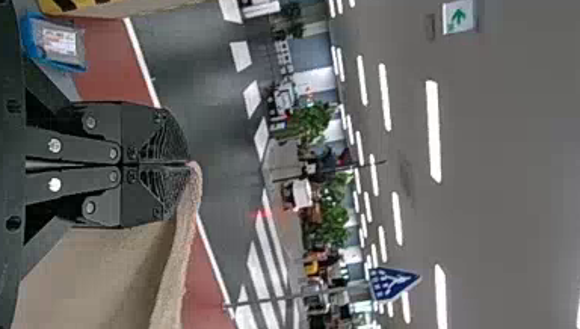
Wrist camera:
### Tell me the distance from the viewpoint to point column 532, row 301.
257.4 cm.

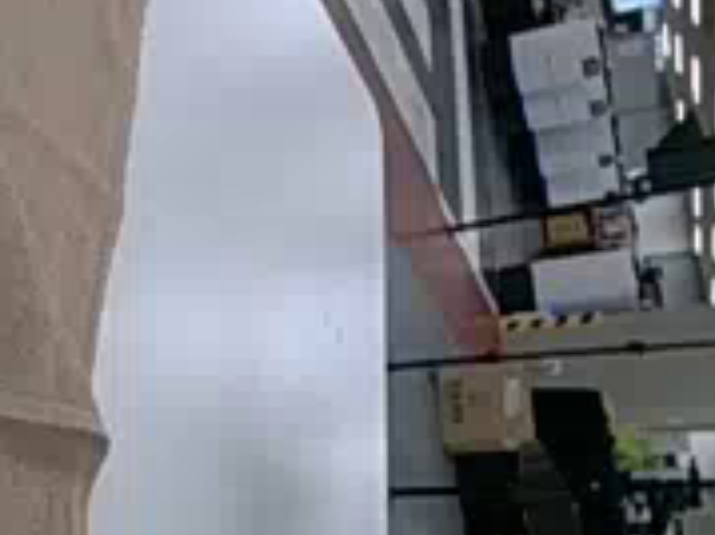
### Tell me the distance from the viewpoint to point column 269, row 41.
67.7 cm.

